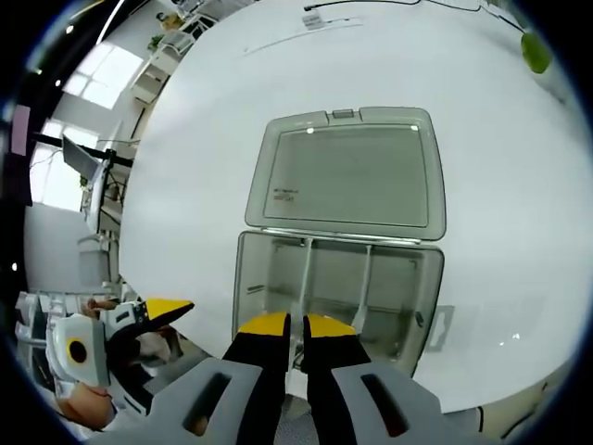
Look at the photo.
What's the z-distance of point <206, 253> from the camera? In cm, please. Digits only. 25.1
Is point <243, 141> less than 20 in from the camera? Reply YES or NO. YES
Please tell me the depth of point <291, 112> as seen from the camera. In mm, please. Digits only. 220
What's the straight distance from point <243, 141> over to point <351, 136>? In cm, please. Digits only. 15.6
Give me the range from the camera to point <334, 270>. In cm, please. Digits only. 17.5
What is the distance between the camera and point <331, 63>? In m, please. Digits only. 0.205
